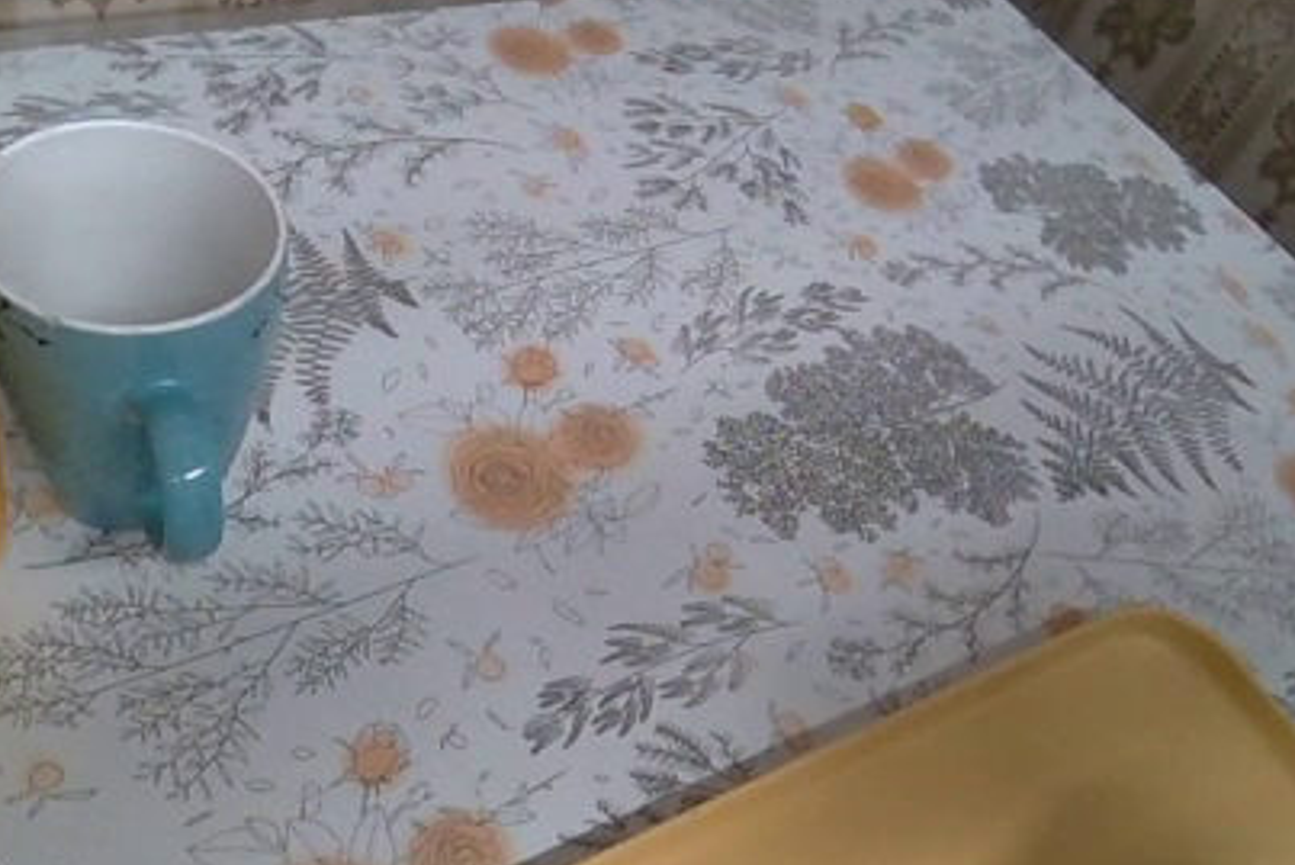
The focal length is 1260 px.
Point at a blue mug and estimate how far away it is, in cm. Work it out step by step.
Position in the image: (123, 239)
Edges: (58, 492), (159, 126)
Size in the image = √((159 - 58)² + (492 - 126)²) = 380 px
Physical size ≈ 10.8 cm
Depth = focal length × physical size / size in the image = 1260 × 10.8 / 380 = 35.8 cm
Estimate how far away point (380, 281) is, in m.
0.48
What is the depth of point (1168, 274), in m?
0.61
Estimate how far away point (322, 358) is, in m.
0.45
